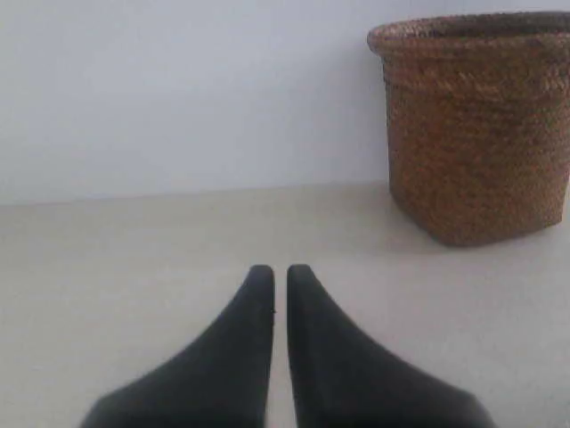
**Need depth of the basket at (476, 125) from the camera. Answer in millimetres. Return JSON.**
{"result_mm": 451}

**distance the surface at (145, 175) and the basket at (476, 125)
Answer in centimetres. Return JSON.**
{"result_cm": 48.8}

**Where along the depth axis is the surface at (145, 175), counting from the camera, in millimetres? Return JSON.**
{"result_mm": 701}

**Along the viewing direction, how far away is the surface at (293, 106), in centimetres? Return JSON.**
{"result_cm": 66.0}

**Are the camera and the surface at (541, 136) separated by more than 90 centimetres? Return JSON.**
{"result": false}

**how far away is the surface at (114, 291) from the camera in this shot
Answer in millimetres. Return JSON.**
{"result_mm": 492}

